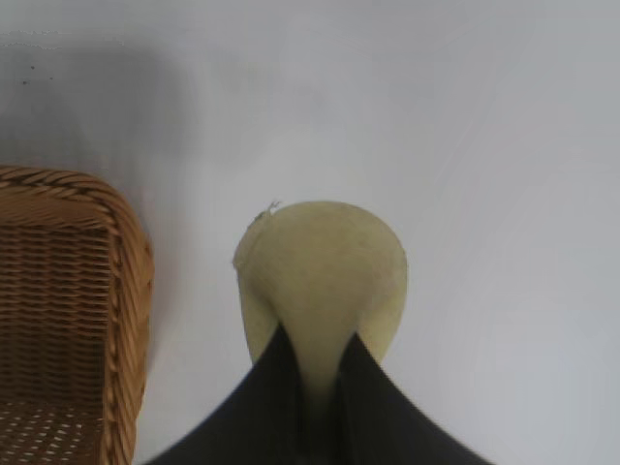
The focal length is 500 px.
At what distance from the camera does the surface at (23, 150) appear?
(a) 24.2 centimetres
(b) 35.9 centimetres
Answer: b
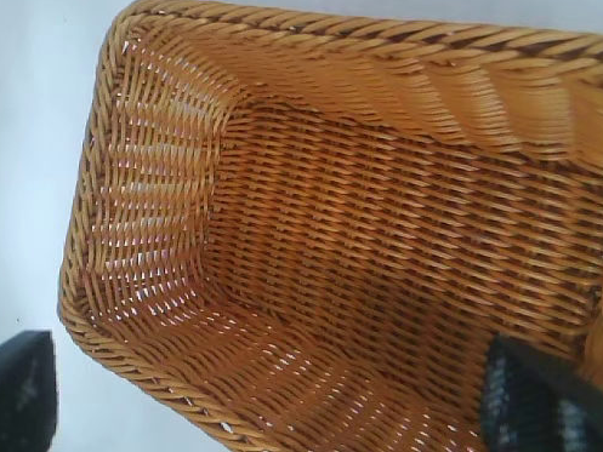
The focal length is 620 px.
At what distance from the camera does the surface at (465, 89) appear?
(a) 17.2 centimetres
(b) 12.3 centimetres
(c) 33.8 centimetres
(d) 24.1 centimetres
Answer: d
